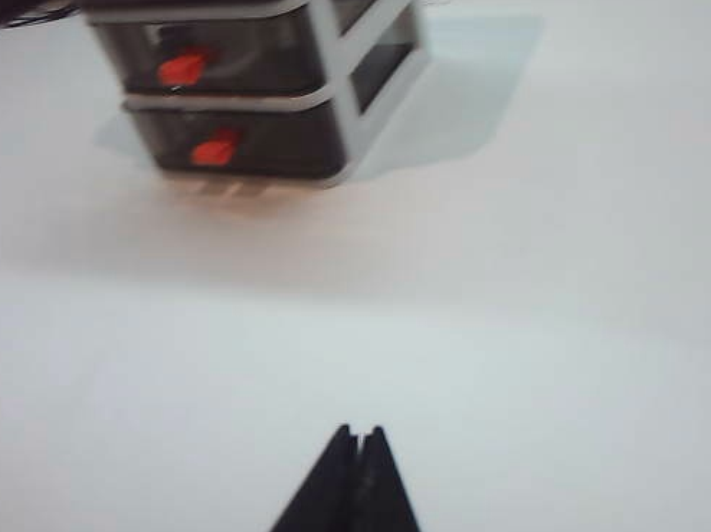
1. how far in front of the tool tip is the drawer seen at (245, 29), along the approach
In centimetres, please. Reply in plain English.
For the fingertips to be even with the drawer seen at (245, 29), the arm must advance 24.2 centimetres.
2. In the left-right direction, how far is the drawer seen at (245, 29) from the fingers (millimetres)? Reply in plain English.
The off-center distance of the drawer seen at (245, 29) from the gripper centerline is 80 millimetres left.
